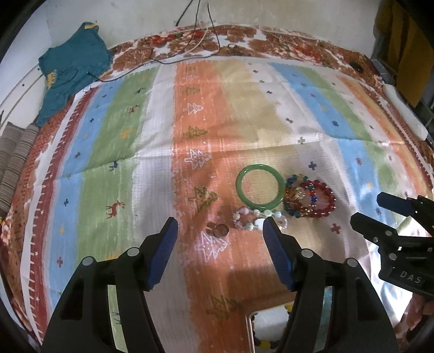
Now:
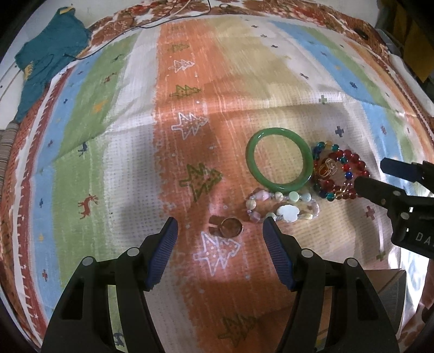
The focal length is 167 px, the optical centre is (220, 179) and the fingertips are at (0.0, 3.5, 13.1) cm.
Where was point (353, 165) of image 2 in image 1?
[321, 192]
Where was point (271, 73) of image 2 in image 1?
[262, 119]
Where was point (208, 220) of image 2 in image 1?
[206, 224]
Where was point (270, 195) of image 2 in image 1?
[250, 211]
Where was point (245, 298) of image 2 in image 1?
[229, 284]
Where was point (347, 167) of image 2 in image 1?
[312, 193]
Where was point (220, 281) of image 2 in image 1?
[211, 267]
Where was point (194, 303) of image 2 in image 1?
[191, 281]
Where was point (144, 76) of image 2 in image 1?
[163, 114]
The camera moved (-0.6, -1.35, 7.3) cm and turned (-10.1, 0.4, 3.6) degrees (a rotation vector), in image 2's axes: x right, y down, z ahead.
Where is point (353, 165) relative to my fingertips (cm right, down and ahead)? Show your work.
In image 1: (321, 192)
Lens distortion: too large to triangulate
Depth by eye ~ 16.1 cm
Right of the camera ~ 16.8 cm
Down from the camera ~ -1.7 cm
Offset = (right, down, depth) - fingertips = (16.8, -1.7, 16.1) - (0.0, 3.5, 13.1) = (16.8, -5.2, 3.0) cm
Is that point where the fingertips would close? no
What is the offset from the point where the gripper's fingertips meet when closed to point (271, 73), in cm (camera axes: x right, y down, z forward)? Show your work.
In image 1: (262, 119)
Lens distortion: too large to triangulate
Depth by eye ~ 20.9 cm
Right of the camera ~ 7.8 cm
Down from the camera ~ -16.0 cm
Offset = (right, down, depth) - fingertips = (7.8, -16.0, 20.9) - (0.0, 3.5, 13.1) = (7.8, -19.5, 7.8) cm
Is that point where the fingertips would close? no
